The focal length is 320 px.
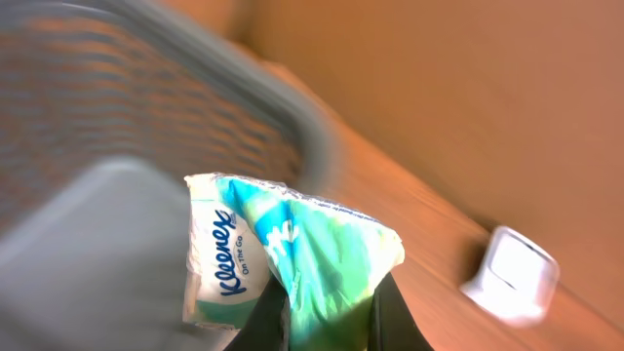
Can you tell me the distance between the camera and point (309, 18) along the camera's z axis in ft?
1.99

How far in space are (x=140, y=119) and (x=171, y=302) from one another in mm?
225

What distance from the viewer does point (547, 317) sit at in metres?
0.59

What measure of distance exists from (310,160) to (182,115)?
0.17 m

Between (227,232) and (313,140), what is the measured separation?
6.62 inches

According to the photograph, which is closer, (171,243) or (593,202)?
(171,243)

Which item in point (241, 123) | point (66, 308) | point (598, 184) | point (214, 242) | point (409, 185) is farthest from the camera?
point (409, 185)

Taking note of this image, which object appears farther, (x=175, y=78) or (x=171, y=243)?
(x=171, y=243)

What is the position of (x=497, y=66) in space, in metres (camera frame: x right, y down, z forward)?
(0.271, -0.161, 0.461)

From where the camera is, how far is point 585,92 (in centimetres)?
41.7

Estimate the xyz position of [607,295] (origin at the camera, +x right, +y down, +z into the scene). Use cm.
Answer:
(55.7, 22.6, 59.4)

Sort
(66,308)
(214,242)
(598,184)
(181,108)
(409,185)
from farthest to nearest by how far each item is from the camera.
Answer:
(409,185) → (598,184) → (66,308) → (181,108) → (214,242)

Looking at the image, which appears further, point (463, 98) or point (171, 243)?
point (463, 98)

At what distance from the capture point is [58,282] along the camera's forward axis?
0.36 metres

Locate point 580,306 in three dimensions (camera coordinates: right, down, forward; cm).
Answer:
(54.0, 26.3, 63.3)

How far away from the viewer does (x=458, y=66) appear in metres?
0.49

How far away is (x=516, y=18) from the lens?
0.41 meters

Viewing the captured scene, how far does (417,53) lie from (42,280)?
603 millimetres

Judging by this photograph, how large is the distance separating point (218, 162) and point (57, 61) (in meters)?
0.18

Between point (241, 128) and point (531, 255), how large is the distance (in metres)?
0.53

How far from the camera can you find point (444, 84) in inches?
20.69

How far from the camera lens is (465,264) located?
1.946ft

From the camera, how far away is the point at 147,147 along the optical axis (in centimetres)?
41.7
